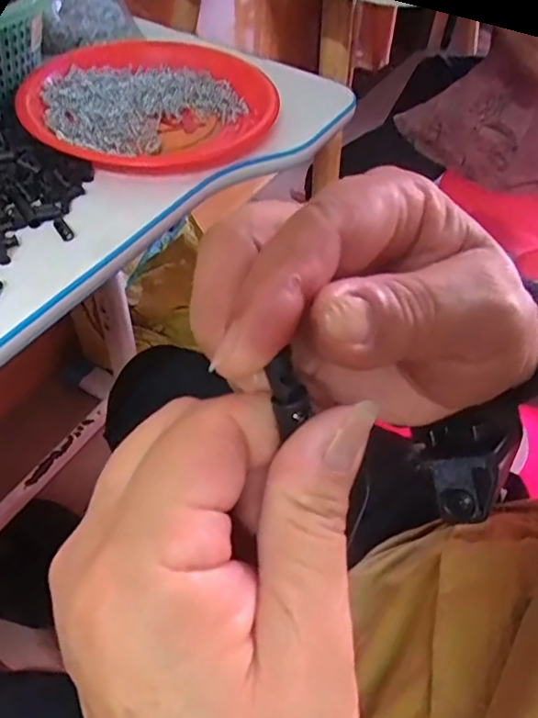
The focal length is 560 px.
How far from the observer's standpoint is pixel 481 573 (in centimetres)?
27.6

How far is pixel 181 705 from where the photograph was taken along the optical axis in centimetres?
10.0

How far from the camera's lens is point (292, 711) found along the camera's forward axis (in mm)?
106

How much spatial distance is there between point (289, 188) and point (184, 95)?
0.964m

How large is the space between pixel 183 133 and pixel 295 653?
19.55 inches

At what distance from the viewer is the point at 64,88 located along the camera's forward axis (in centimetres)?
53.5

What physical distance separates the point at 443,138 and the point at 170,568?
0.872 meters

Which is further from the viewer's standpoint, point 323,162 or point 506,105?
point 323,162

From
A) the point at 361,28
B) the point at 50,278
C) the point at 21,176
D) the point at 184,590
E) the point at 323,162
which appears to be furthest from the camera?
the point at 361,28

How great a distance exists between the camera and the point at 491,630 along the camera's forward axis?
0.251m

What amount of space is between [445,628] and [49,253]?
0.347 metres

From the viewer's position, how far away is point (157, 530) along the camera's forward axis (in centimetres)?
11.0

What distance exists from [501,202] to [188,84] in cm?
55.0

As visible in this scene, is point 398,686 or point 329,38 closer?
point 398,686

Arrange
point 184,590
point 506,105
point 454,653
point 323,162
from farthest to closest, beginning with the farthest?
point 323,162, point 506,105, point 454,653, point 184,590

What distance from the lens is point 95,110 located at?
0.519 metres

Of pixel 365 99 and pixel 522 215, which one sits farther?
pixel 365 99

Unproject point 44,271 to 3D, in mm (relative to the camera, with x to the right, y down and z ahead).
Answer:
(-158, -62, 394)

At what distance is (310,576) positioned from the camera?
0.118 meters

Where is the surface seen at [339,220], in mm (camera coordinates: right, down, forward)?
(17, -33, 135)

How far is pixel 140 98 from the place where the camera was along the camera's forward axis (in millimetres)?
541

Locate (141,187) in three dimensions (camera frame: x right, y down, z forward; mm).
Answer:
(-105, -141, 463)

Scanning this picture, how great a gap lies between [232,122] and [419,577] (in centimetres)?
42.9
